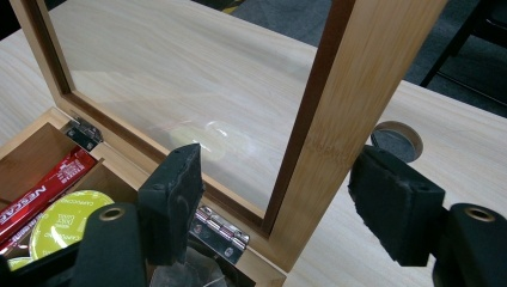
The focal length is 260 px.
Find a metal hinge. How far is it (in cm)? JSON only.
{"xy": [215, 231], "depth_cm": 15.8}
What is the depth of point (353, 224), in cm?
22.5
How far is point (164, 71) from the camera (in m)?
0.336
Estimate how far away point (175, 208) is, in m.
0.073
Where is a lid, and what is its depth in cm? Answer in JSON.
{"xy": [171, 73], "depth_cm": 33.3}
